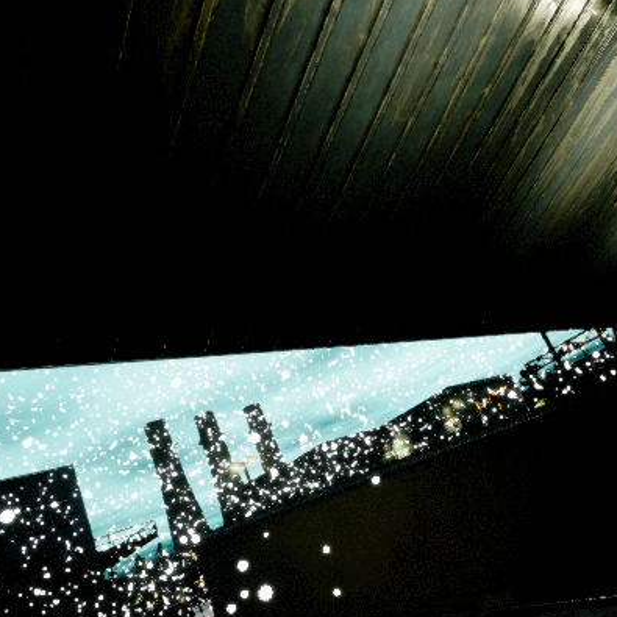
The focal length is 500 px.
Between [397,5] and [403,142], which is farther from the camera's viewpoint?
[403,142]

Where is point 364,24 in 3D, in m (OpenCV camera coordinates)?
(0.49, -2.26, 4.27)

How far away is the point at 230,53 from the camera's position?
12.4ft

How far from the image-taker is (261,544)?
11461mm

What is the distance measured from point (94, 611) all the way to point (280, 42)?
39331 millimetres

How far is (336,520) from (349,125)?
7.82 metres

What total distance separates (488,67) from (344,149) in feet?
6.39

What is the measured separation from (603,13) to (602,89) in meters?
1.28

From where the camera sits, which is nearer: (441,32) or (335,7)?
(335,7)

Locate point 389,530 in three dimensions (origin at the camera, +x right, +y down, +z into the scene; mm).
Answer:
(1540, 4152, 8830)

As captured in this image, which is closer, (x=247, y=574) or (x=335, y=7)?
(x=335, y=7)

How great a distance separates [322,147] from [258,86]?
2.91ft

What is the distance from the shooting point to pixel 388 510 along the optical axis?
887cm

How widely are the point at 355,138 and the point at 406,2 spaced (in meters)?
1.13

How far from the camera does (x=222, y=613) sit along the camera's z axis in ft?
41.3

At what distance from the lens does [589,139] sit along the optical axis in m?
7.76

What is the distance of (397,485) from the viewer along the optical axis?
873 cm

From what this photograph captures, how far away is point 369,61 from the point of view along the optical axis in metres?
4.50

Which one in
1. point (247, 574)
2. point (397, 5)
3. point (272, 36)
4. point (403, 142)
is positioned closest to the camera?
point (272, 36)

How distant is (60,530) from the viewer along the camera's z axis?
117 ft

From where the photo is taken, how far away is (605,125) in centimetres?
779

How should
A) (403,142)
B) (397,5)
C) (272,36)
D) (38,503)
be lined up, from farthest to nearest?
1. (38,503)
2. (403,142)
3. (397,5)
4. (272,36)

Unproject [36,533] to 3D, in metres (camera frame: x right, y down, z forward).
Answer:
(-18.35, 15.52, 34.66)
